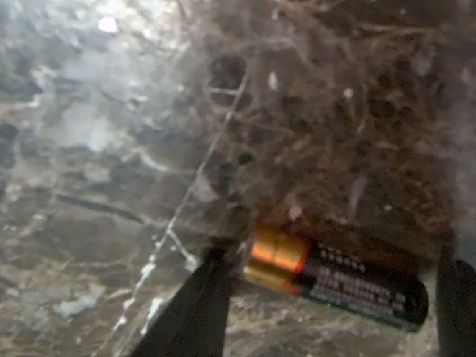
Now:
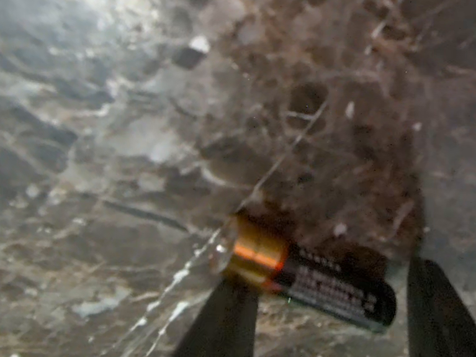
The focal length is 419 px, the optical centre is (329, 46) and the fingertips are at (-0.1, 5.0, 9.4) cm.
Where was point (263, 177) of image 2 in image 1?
[203, 160]
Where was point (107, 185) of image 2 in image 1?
[57, 179]
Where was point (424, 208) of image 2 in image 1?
[379, 184]
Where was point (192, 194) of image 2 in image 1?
[138, 182]
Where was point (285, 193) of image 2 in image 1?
[229, 176]
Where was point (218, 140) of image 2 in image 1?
[150, 124]
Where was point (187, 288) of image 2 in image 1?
[157, 283]
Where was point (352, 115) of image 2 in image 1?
[276, 87]
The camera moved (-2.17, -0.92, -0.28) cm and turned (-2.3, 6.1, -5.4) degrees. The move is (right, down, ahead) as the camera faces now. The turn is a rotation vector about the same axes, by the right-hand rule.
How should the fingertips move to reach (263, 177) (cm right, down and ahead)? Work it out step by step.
Same point in image 1: (203, 160)
Lens distortion: small
Without the rotation = (203, 160) rotated by (2.3, -6.1, 5.4) degrees = (144, 131)
Parallax in x = 144 − 263 = -119 px
Pixels from centre = 144 − 329 = -185 px
Depth = (focal length × move right − pixels from centre × move ahead) ÷ parallax = (419 × (-2.17) − (-185) × (-0.28)) ÷ (-119) = (-909.23 − 51.8) ÷ (-119) = -961.03 ÷ (-119) = 8.1 cm
Right of the camera = (x − centre x) × depth ÷ focal length = (263 − 329) × 8.1 ÷ 419 = -1.3 cm
Down from the camera = (y − centre y) × depth ÷ focal length = (177 − 46) × 8.1 ÷ 419 = 2.5 cm
Offset = (right, down, depth) − fingertips = (-1.3, 2.5, 8.1) − (-0.1, 5.0, 9.4) = (-1.2, -2.5, -1.3) cm
Would closing now pinch that exact spot? no
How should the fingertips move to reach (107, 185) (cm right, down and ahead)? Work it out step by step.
Same point in image 1: (57, 179)
Lens distortion: small
Without the rotation = (57, 179) rotated by (2.3, -6.1, 5.4) degrees = (-19, 141)
Parallax in x = -19 − 107 = -126 px
Pixels from centre = -19 − 329 = -348 px
Depth = (focal length × move right − pixels from centre × move ahead) ÷ parallax = (419 × (-2.17) − (-348) × (-0.28)) ÷ (-126) = (-909.23 − 97.44) ÷ (-126) = -1006.67 ÷ (-126) = 8.0 cm
Right of the camera ≈ -4.3 cm
Down from the camera ≈ 2.5 cm
Offset = (right, down, depth) − fingertips = (-4.3, 2.5, 8.0) − (-0.1, 5.0, 9.4) = (-4.2, -2.5, -1.4) cm
Would closing now pinch that exact spot? no
